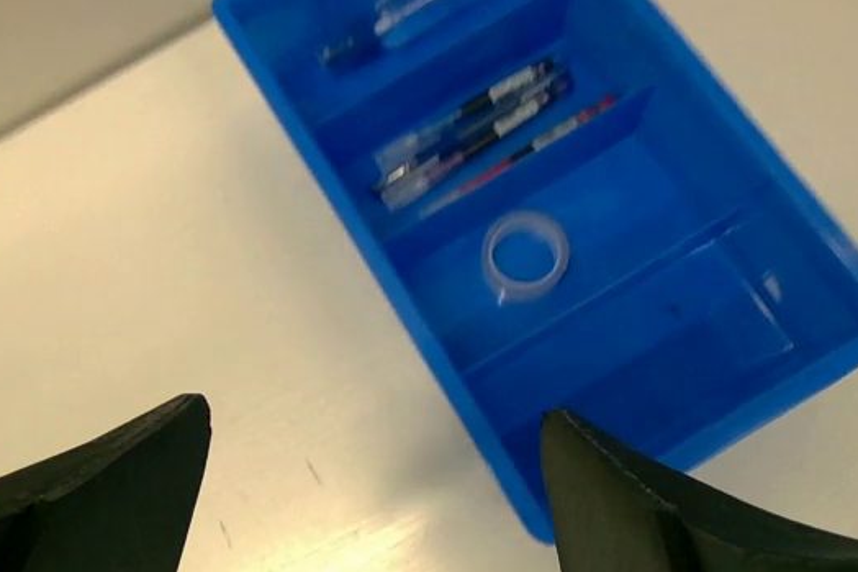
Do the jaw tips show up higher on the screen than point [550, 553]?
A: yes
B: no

A

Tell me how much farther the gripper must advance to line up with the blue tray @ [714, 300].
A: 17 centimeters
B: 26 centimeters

A

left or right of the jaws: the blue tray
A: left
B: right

B

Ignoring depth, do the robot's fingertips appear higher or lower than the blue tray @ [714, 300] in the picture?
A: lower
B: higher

A

